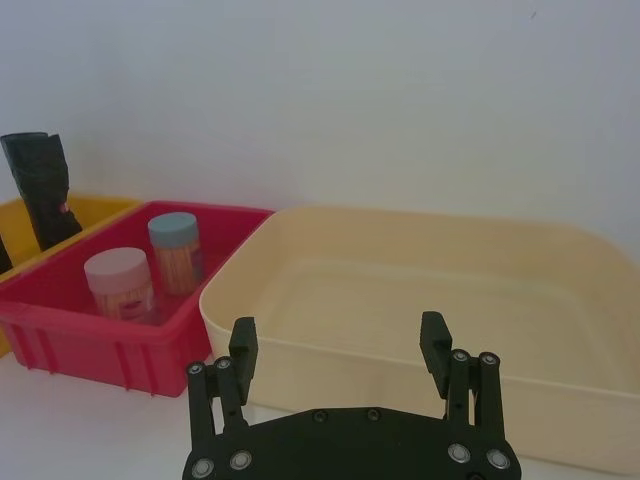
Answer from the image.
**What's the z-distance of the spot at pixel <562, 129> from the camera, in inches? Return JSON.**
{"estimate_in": 15.7}

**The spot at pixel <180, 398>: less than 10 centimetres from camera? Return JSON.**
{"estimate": false}

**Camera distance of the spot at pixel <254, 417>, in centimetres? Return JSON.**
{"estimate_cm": 28.9}

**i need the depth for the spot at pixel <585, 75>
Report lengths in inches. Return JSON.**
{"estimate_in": 14.8}

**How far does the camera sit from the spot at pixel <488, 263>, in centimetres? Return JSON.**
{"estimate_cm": 45.8}

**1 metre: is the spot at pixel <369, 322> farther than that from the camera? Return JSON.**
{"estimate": false}

